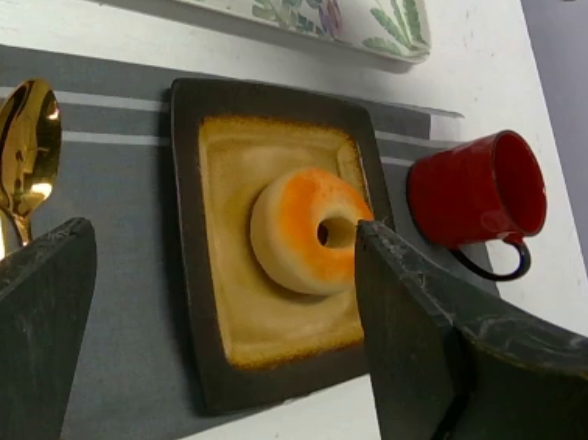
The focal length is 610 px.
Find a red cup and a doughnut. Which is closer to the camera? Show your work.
Red cup: pixel (476, 190), depth ≈ 48.3 cm
Doughnut: pixel (307, 213), depth ≈ 38.3 cm
Compare the depths: 38.3 < 48.3
Answer: doughnut
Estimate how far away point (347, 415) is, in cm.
42.9
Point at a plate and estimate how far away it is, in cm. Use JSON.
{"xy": [248, 369], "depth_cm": 35.4}
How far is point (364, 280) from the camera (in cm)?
13.5
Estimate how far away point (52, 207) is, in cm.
32.0
